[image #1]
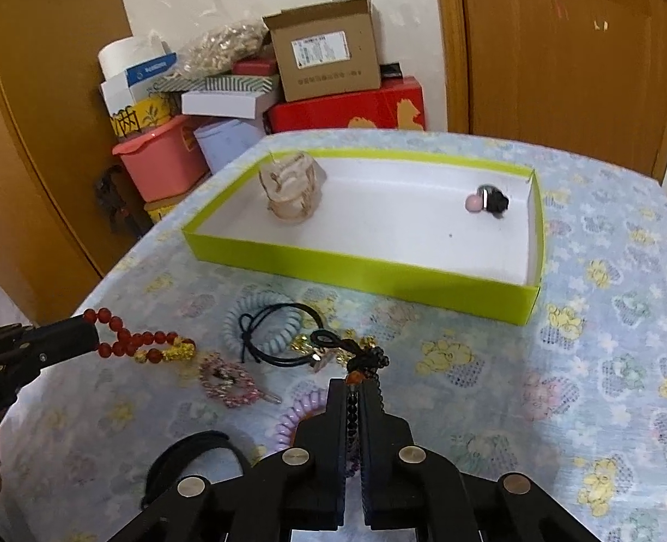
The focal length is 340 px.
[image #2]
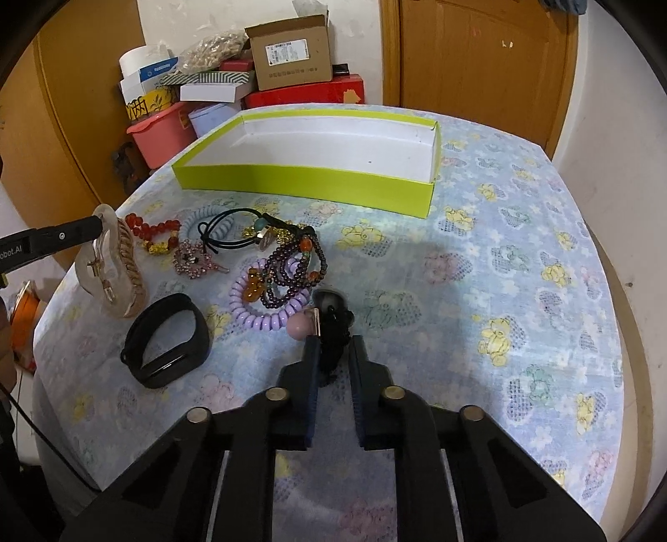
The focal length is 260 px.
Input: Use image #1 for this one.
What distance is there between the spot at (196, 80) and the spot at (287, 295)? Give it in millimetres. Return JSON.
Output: {"estimate_mm": 750}
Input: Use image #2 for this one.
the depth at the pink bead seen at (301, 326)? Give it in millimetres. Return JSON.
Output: {"estimate_mm": 133}
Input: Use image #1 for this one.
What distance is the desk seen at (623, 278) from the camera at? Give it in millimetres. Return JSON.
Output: {"estimate_mm": 183}
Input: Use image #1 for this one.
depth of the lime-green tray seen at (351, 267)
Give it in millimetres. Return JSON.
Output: {"estimate_mm": 209}
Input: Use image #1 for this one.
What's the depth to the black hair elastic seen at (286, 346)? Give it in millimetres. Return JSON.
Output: {"estimate_mm": 201}
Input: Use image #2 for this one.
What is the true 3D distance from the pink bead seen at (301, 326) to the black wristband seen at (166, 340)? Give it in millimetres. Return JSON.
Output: {"estimate_mm": 96}
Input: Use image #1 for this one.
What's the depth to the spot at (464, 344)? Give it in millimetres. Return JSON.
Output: {"estimate_mm": 178}
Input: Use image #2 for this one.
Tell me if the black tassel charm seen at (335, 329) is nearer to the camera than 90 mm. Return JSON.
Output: {"estimate": false}
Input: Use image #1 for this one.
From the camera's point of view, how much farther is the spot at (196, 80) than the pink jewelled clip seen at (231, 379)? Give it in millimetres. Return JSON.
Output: {"estimate_mm": 510}
